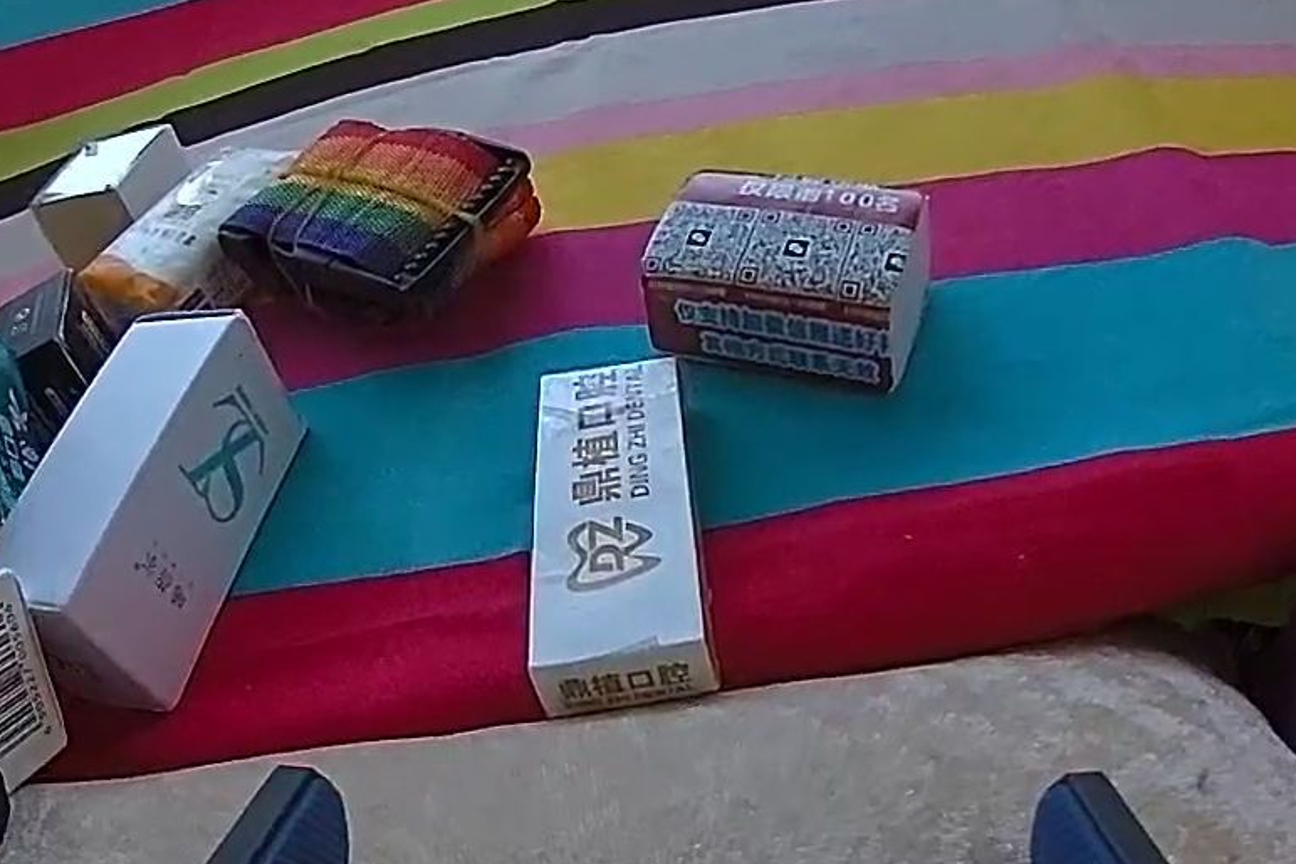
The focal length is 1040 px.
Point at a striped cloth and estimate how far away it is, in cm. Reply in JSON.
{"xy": [1206, 279], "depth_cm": 22.8}
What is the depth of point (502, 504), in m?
0.223
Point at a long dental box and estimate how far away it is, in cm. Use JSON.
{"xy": [620, 542], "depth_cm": 18.5}
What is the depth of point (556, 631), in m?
0.173
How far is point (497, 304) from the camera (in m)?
0.265
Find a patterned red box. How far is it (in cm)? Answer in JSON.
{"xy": [788, 274], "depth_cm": 21.1}
